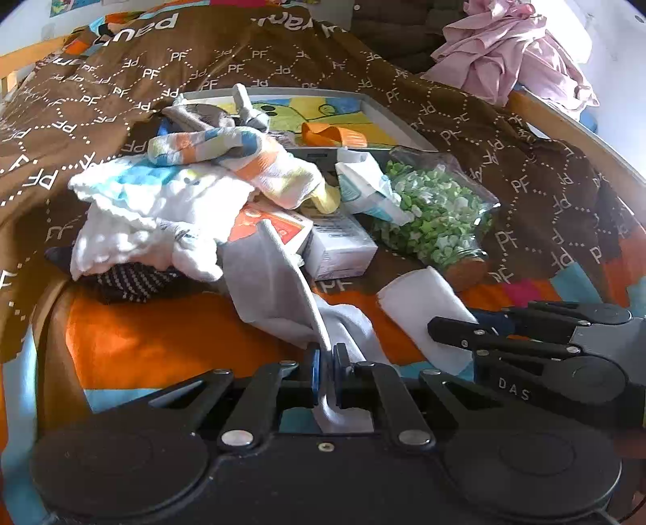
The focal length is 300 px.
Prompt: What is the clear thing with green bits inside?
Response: It is a clear plastic bag filled with small green and pale pieces.

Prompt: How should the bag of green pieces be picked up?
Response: Gently, without squeezing or tearing it

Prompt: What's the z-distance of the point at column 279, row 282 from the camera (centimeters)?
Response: Roughly 15.6 cm

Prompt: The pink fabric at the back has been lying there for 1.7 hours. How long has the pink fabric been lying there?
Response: 1.7 hours

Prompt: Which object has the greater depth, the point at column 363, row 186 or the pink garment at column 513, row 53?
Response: The pink garment

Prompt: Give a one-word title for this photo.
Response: Clutter

